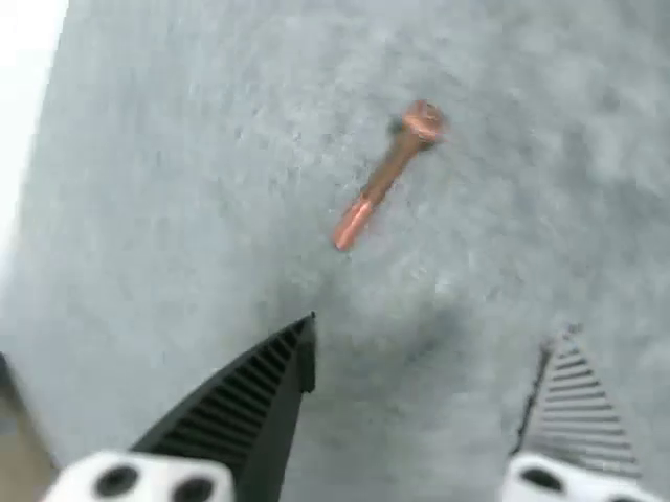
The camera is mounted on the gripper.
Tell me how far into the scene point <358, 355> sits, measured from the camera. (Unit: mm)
230mm
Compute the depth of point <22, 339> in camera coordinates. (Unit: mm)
460mm
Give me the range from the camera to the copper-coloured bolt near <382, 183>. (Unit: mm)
207mm
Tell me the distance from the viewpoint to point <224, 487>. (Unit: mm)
72mm
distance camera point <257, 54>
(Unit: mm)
243mm
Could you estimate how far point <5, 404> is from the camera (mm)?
513mm
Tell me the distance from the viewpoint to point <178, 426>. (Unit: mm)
88mm
